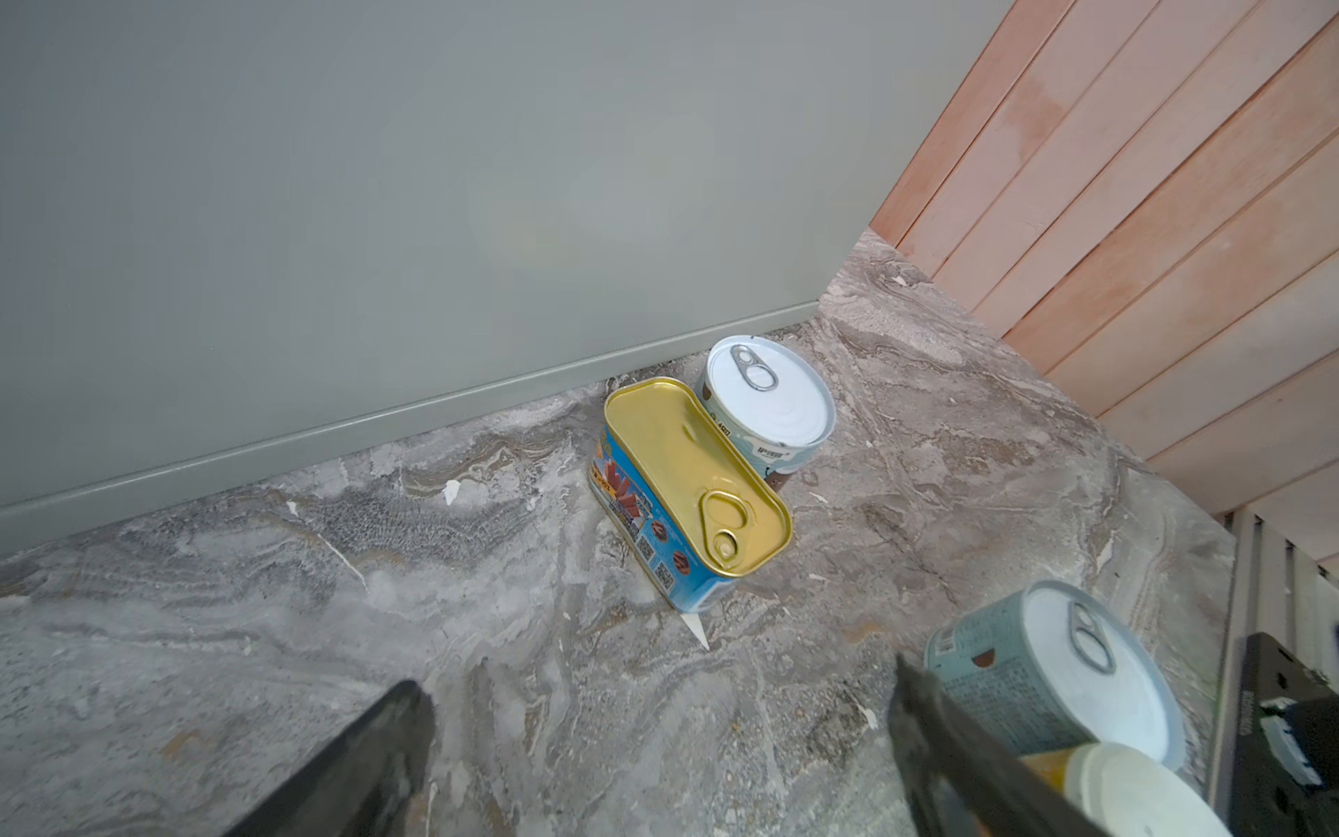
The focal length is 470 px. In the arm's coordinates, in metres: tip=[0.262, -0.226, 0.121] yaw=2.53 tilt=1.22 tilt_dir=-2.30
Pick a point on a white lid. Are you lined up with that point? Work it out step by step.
White lid: at (1118, 704)
Spot straight below the gripper: (565, 789)
Offset right in the image ≈ 0.226 m
Offset up in the image ≈ 0.025 m
Image right, in the arm's axes = (cos(yaw), sin(yaw)) = (cos(2.53), sin(2.53)) = (-0.819, 0.574)
Image up, in the arm's axes = (-sin(yaw), cos(yaw)) = (-0.574, -0.819)
Move = offset right * image right + offset up * image up = 0.226 * (-0.819, 0.574) + 0.025 * (-0.574, -0.819) = (-0.199, 0.109) m
Goal = tip + move = (0.262, -0.226) + (-0.199, 0.109) = (0.063, -0.117) m
Length of the move = sqrt((-0.199)^2 + 0.109^2) = 0.227 m
Lined up (within 0.02 m)? 0.227 >= 0.02, so no
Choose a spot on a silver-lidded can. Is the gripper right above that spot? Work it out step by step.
Silver-lidded can: at (764, 396)
Spot straight below the gripper: (565, 789)
Offset right in the image ≈ 0.078 m
Offset up in the image ≈ 0.152 m
Image right, in the arm's axes = (cos(yaw), sin(yaw)) = (cos(2.53), sin(2.53)) = (-0.819, 0.574)
Image up, in the arm's axes = (-sin(yaw), cos(yaw)) = (-0.574, -0.819)
Move = offset right * image right + offset up * image up = 0.078 * (-0.819, 0.574) + 0.152 * (-0.574, -0.819) = (-0.151, -0.080) m
Goal = tip + move = (0.262, -0.226) + (-0.151, -0.080) = (0.111, -0.306) m
Length of the move = sqrt((-0.151)^2 + (-0.080)^2) = 0.171 m
Lined up (within 0.02 m)? 0.171 >= 0.02, so no
